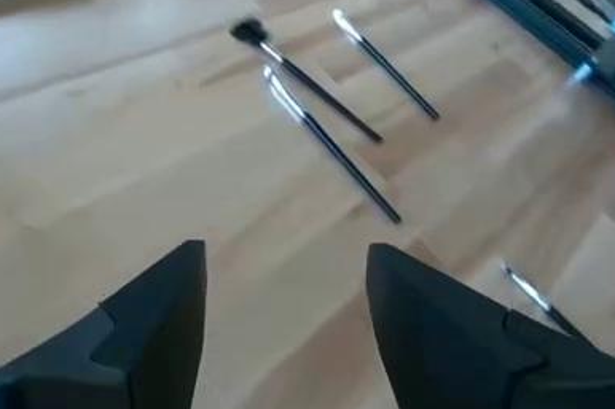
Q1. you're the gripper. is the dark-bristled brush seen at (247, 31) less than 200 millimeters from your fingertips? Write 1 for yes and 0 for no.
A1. 0

